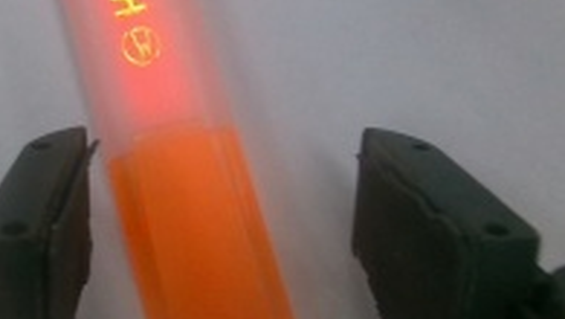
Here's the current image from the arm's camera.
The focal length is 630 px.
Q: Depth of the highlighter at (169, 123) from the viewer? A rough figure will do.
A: 4 inches
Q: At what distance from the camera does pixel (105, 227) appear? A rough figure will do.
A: 5 inches
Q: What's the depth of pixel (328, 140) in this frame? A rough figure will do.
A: 5 inches
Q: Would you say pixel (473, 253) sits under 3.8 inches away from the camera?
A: yes
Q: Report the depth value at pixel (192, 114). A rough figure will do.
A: 4 inches
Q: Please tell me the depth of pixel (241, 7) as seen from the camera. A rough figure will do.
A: 5 inches
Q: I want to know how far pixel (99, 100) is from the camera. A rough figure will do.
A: 5 inches
